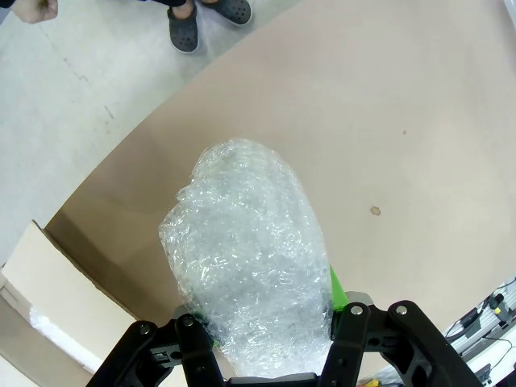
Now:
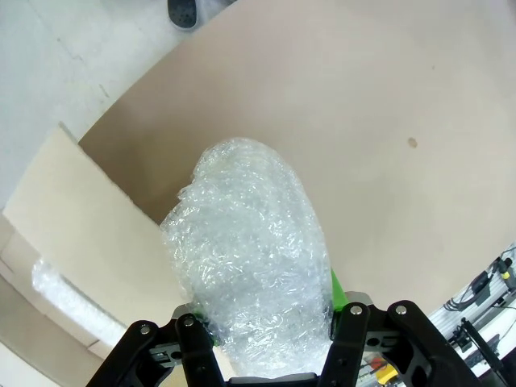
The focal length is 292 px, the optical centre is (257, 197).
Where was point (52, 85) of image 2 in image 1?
[59, 103]
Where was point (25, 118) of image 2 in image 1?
[33, 134]
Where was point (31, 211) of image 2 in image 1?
[23, 277]
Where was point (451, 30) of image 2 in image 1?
[429, 89]
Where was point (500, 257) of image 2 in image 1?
[491, 294]
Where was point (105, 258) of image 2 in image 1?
[82, 317]
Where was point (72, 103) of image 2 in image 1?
[78, 122]
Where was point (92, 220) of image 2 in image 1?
[69, 292]
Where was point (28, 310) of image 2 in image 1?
[30, 331]
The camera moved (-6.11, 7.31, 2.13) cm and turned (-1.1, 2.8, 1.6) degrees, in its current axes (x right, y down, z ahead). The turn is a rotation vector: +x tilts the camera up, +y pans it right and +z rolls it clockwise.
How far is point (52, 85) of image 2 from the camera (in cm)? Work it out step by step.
In image 1: (59, 103)
Lens distortion: too large to triangulate
Depth by eye ≈ 98.7 cm
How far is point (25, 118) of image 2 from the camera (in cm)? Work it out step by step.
In image 1: (33, 134)
Lens distortion: too large to triangulate
Depth by eye ≈ 101.7 cm
